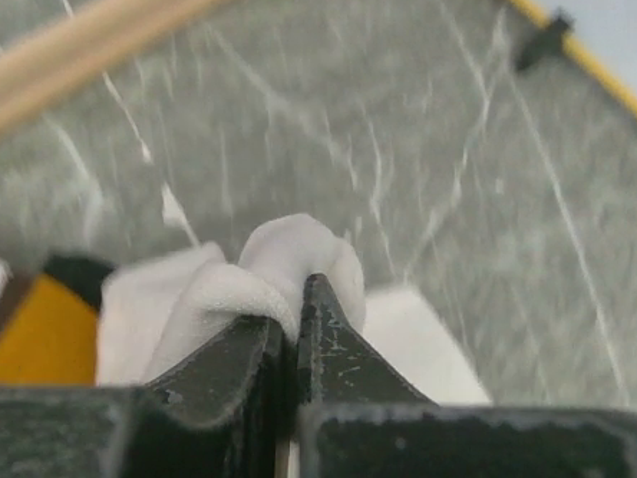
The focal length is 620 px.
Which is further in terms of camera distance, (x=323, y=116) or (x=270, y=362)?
(x=323, y=116)

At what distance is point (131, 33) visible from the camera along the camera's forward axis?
341mm

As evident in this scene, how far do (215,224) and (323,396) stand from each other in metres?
0.25

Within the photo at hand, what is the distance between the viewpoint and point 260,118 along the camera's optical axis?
350mm

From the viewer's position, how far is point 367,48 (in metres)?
0.38

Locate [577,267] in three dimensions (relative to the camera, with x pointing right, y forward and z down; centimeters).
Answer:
(13.9, 33.1, 1.5)

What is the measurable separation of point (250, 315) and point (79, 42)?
0.26 m

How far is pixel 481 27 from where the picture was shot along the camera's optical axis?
39.4 centimetres

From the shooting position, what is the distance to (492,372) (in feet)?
1.00

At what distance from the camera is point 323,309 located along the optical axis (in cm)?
11.5

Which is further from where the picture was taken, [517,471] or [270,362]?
[270,362]

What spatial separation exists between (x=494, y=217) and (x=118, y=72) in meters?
0.23

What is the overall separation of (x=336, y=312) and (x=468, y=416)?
8.1 cm

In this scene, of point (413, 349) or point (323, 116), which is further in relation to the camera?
point (323, 116)

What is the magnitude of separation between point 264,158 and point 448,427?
1.024 ft

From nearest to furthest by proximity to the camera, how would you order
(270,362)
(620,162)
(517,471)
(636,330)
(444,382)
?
(517,471) → (270,362) → (444,382) → (636,330) → (620,162)

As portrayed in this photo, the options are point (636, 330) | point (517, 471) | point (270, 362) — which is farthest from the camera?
point (636, 330)

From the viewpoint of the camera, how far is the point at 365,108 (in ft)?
1.18

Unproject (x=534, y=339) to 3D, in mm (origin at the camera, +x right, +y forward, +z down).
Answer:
(109, 312, 50)

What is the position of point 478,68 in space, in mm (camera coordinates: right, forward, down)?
(100, 380, -107)

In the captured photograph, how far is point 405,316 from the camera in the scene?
302mm

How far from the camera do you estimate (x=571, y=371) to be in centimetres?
30.8

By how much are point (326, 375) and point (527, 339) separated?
251mm
